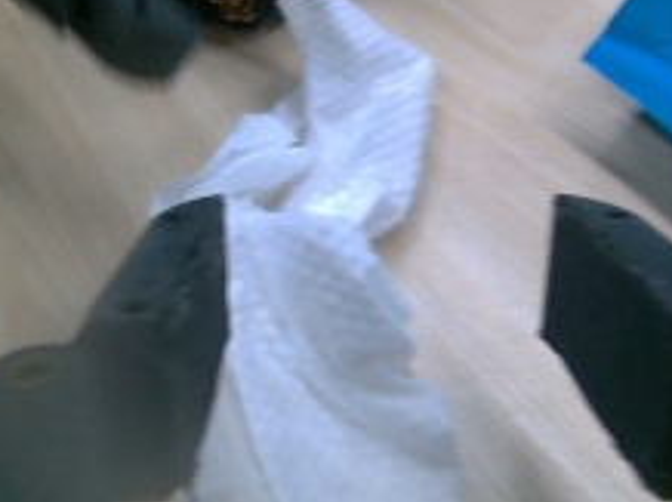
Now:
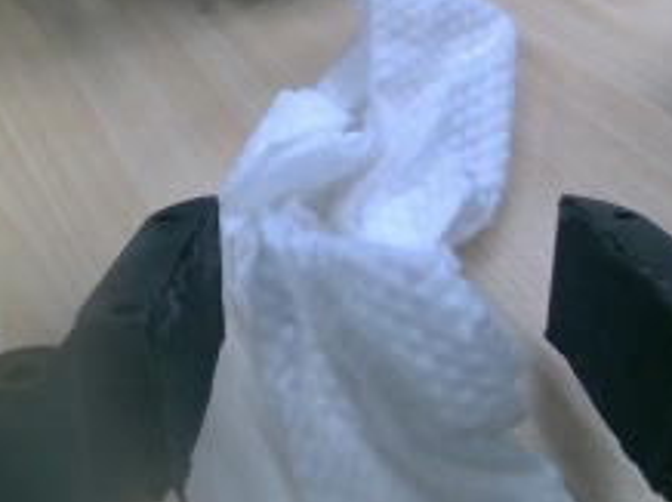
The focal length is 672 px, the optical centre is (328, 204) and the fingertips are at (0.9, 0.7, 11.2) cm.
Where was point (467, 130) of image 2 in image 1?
[385, 146]
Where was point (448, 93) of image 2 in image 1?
[371, 117]
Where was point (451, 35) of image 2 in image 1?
[380, 72]
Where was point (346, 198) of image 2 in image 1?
[288, 199]
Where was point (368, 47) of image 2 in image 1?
[310, 81]
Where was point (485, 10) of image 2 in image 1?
[409, 52]
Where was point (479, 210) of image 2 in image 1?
[392, 209]
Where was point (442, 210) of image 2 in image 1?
[360, 207]
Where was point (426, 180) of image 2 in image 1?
[350, 184]
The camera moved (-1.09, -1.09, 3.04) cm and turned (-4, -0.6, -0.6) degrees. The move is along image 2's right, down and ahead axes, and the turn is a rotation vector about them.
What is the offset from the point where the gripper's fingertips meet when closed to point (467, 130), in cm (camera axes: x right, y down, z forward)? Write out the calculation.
In image 1: (385, 146)
Lens distortion: small
Without the rotation = (385, 146) rotated by (4, 0.6, 0.6) degrees = (393, 99)
Shift in x = 393 - 467 = -74 px
Pixels from centre = 393 - 328 = 65 px
Depth = (focal length * move right - pixels from centre * move ahead) / shift = (672 * (-1.09) - 65 * 3.04) / (-74) = (-732.48 - 197.6) / (-74) = -930.08 / (-74) = 12.6 cm
Right of the camera = (x - centre x) * depth / focal length = (467 - 328) * 12.6 / 672 = 2.6 cm
Down from the camera = (y - centre y) * depth / focal length = (130 - 204) * 12.6 / 672 = -1.4 cm
Offset = (right, down, depth) - fingertips = (2.6, -1.4, 12.6) - (0.9, 0.7, 11.2) = (1.7, -2.1, 1.4) cm
Between the fingers? no
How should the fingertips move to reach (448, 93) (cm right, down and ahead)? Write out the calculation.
In image 1: (371, 117)
Lens distortion: small
Without the rotation = (371, 117) rotated by (4, 0.6, 0.6) degrees = (380, 69)
Shift in x = 380 - 448 = -68 px
Pixels from centre = 380 - 328 = 52 px
Depth = (focal length * move right - pixels from centre * move ahead) / shift = (672 * (-1.09) - 52 * 3.04) / (-68) = (-732.48 - 158.08) / (-68) = -890.56 / (-68) = 13.1 cm
Right of the camera = (x - centre x) * depth / focal length = (448 - 328) * 13.1 / 672 = 2.3 cm
Down from the camera = (y - centre y) * depth / focal length = (93 - 204) * 13.1 / 672 = -2.2 cm
Offset = (right, down, depth) - fingertips = (2.3, -2.2, 13.1) - (0.9, 0.7, 11.2) = (1.4, -2.9, 1.9) cm
Between the fingers? no
